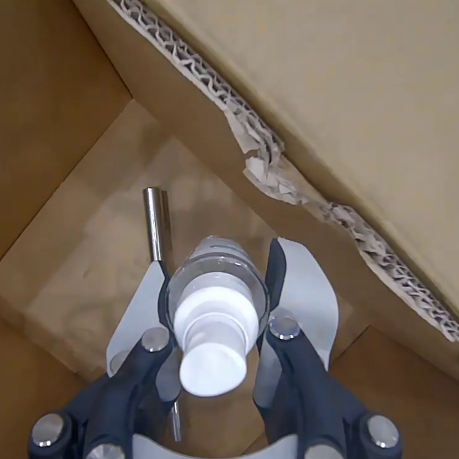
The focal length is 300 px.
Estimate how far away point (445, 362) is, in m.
0.160
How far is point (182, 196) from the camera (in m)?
0.254
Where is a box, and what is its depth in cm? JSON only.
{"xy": [402, 107], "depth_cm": 10.1}
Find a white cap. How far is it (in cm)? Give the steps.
Pixel: (216, 321)
Opposite edges: (215, 272), (215, 395)
Size in the image = 395 - 272 = 123 px
True size: about 3.5 cm
Distance = focal length * true size / size in the image = 300 * 3.5 / 123 = 8.5 cm
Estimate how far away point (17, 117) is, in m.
0.153
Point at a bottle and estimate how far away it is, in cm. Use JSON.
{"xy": [216, 294], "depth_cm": 8.7}
